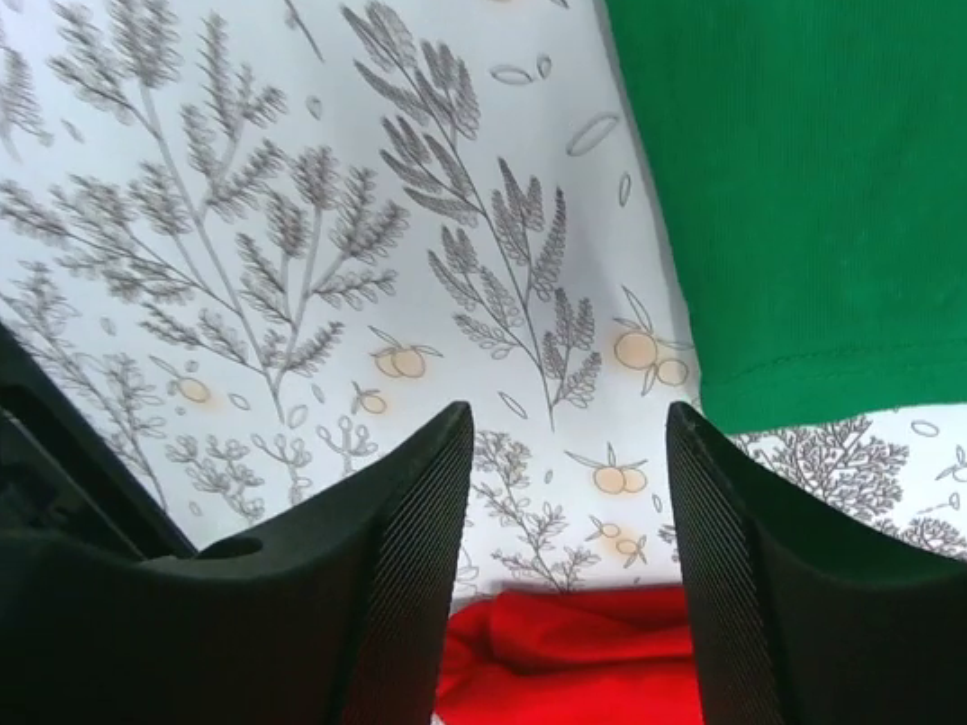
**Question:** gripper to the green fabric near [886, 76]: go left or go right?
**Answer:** right

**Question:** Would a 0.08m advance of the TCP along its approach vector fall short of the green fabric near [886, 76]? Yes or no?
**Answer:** no

